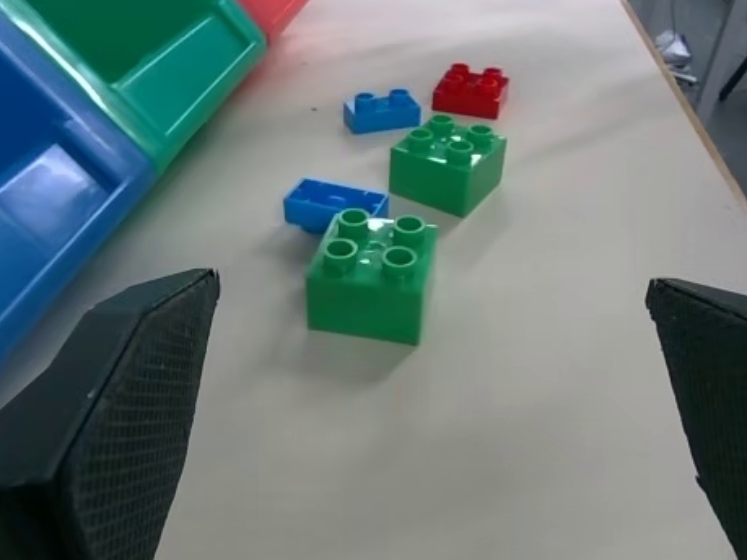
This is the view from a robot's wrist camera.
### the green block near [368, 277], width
About 1.3 inches, judging by the image.

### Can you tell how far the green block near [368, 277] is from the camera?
About 7.0 inches.

